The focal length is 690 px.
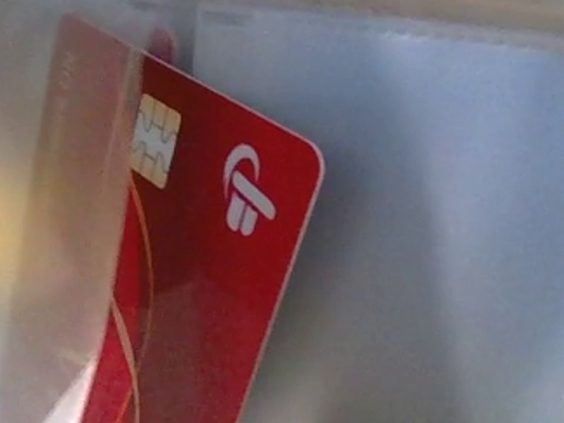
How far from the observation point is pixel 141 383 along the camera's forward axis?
9.8 cm

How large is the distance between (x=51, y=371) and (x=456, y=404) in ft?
0.230

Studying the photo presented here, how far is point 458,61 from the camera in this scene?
0.076m

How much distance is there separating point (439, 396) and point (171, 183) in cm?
4.3

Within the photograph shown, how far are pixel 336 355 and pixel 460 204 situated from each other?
25mm

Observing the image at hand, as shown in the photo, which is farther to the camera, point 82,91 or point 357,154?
point 82,91

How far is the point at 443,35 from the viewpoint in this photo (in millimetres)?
78

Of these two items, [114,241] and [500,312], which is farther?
[114,241]

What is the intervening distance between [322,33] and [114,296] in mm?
48

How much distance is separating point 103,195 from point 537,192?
61 millimetres

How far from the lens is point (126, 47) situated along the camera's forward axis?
0.101 metres

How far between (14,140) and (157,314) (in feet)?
0.154

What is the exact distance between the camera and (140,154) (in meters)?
0.096

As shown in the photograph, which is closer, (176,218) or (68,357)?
(176,218)

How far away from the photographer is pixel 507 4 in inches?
3.07

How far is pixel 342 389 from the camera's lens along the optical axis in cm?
8.7

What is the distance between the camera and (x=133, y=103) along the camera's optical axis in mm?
98

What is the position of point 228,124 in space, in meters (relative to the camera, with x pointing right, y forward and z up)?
(-0.007, 0.085, 0.011)

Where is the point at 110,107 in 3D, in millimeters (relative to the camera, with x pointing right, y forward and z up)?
(-26, 102, 16)

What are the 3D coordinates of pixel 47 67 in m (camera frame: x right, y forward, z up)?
(-0.039, 0.113, 0.024)

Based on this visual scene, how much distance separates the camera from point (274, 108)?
8.9 centimetres
